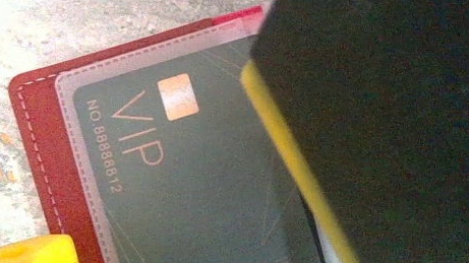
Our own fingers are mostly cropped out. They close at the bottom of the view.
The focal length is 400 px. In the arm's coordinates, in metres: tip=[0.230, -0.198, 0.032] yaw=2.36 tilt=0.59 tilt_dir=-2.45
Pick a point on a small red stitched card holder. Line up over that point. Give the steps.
Small red stitched card holder: at (159, 169)
Going straight down, the gripper lands at: (247, 250)
Offset right in the picture ≈ -0.023 m
Offset up in the picture ≈ 0.020 m
Picture right, in the arm's axes = (cos(yaw), sin(yaw)) = (cos(2.36), sin(2.36)) = (-0.710, 0.704)
Picture up, in the arm's axes = (-sin(yaw), cos(yaw)) = (-0.704, -0.710)
Move = offset right × picture right + offset up × picture up = -0.023 × (-0.710, 0.704) + 0.020 × (-0.704, -0.710) = (0.002, -0.030) m
New position = tip + move = (0.230, -0.198) + (0.002, -0.030) = (0.232, -0.228) m
Distance to move = √(0.002² + (-0.030)²) = 0.030 m
Lined up already (within 0.02 m)? 0.030 ≥ 0.02, so no
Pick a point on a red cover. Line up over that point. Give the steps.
Red cover: at (32, 91)
Going straight down, the gripper lands at: (247, 250)
Offset right in the picture ≈ -0.057 m
Offset up in the picture ≈ 0.041 m
Picture right, in the arm's axes = (cos(yaw), sin(yaw)) = (cos(2.36), sin(2.36)) = (-0.710, 0.704)
Picture up, in the arm's axes = (-sin(yaw), cos(yaw)) = (-0.704, -0.710)
Move = offset right × picture right + offset up × picture up = -0.057 × (-0.710, 0.704) + 0.041 × (-0.704, -0.710) = (0.012, -0.069) m
New position = tip + move = (0.230, -0.198) + (0.012, -0.069) = (0.242, -0.267) m
Distance to move = √(0.012² + (-0.069)²) = 0.070 m
Lined up already (within 0.02 m)? 0.070 ≥ 0.02, so no
